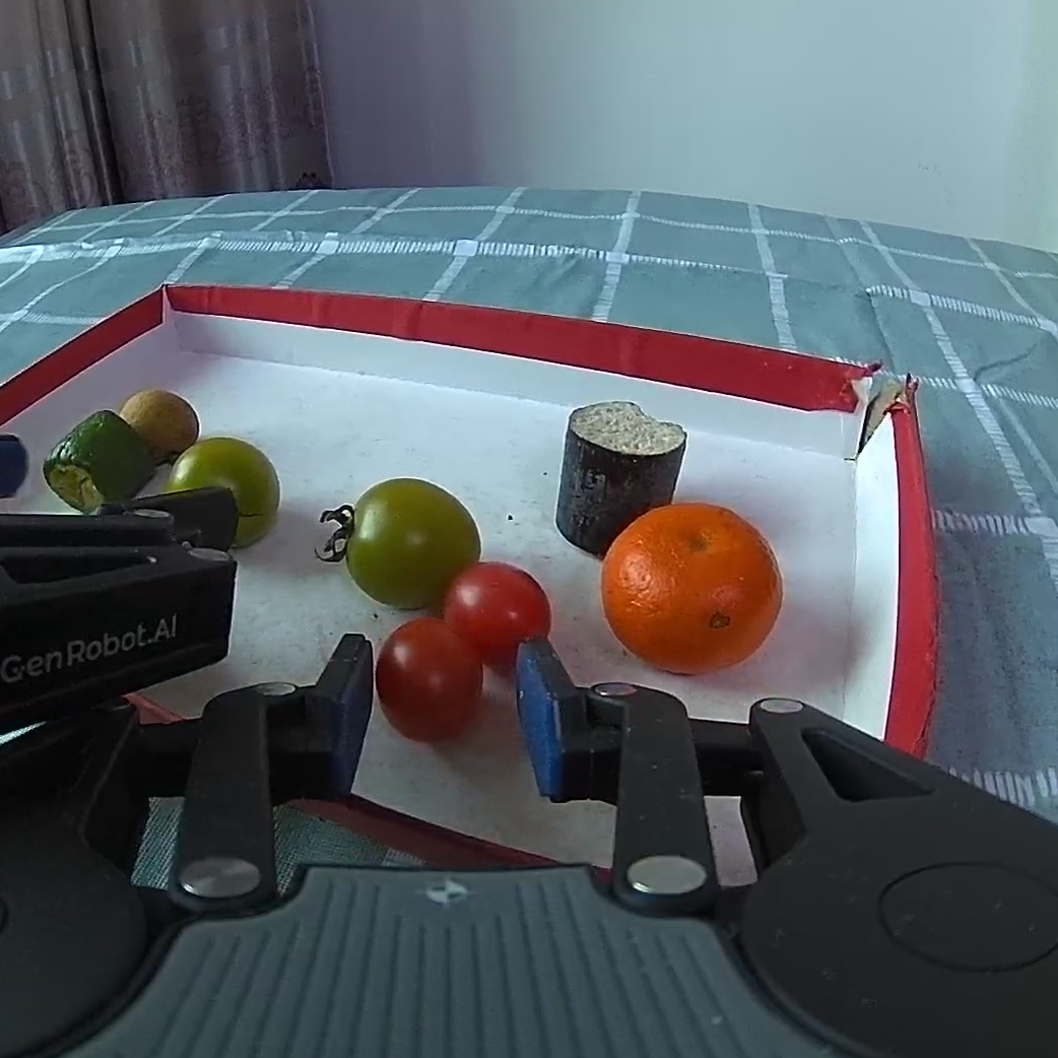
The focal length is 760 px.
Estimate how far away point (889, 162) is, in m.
0.823
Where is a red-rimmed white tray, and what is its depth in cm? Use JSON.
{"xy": [353, 394], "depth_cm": 30.6}
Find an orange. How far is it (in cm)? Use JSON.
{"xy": [686, 582], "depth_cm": 16.6}
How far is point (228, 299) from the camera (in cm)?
33.5
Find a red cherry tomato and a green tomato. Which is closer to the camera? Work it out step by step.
Red cherry tomato: pixel (427, 673), depth ≈ 16.2 cm
Green tomato: pixel (410, 535), depth ≈ 19.2 cm
Comparison: 16.2 < 19.2
Answer: red cherry tomato
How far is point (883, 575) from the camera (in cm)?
18.0
